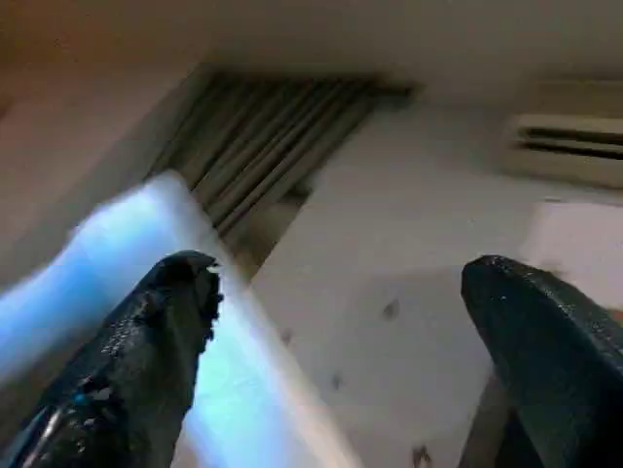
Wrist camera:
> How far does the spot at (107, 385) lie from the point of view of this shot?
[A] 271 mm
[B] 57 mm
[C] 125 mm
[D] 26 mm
B
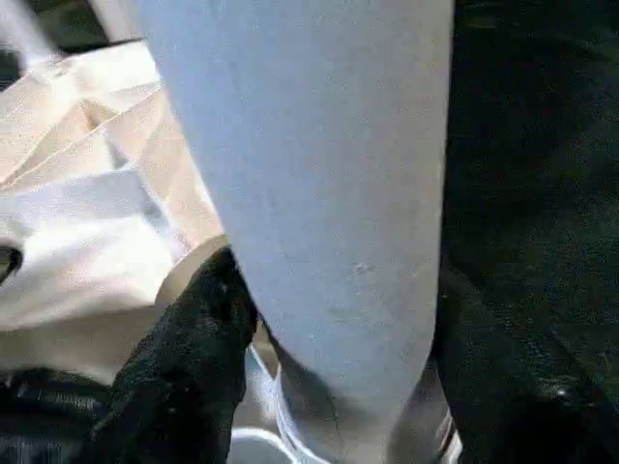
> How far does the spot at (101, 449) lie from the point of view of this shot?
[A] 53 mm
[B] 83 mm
A
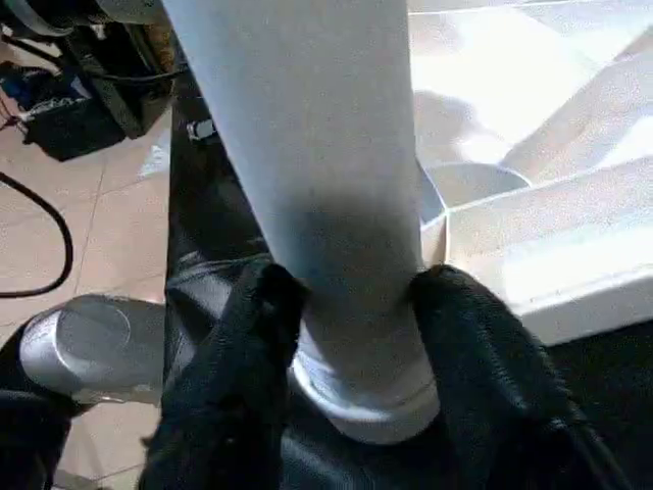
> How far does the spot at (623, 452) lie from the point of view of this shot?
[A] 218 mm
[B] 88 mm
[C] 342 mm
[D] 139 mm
D
